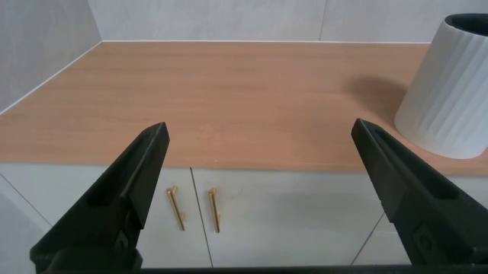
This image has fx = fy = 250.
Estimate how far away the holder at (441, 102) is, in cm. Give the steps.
Actual size ≈ 22.7 cm
Edge pixels: (441, 23), (441, 155)
Size in the image = 155 − 23 = 132 px
Depth = focal length × actual size ÷ size in the image = 250 × 22.7 ÷ 132 = 43.0 cm
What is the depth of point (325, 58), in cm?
81.2
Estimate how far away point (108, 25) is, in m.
0.904
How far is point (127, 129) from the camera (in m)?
0.510
